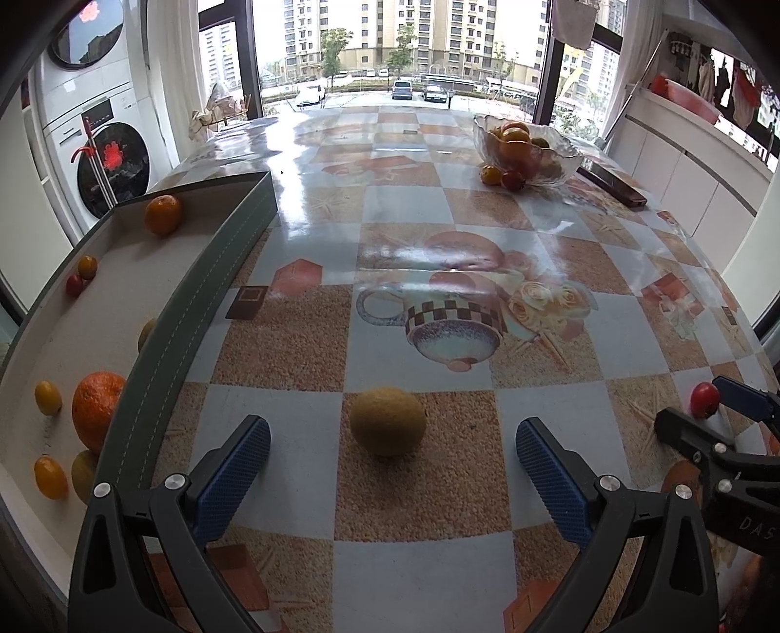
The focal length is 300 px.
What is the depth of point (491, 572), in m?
0.079
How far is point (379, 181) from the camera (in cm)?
24.3
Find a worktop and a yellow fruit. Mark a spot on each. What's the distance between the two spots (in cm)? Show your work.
Worktop: pixel (439, 575), depth ≈ 7.9 cm
Yellow fruit: pixel (388, 421), depth ≈ 9.6 cm
Difference in the image plane ≈ 5.8 cm
Depth difference = 9.6 − 7.9 = 1.7 cm
Total distance = √(difference in the image plane² + depth difference²) = √(5.8² + 1.7²) = 6.0 cm
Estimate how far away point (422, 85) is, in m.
2.483
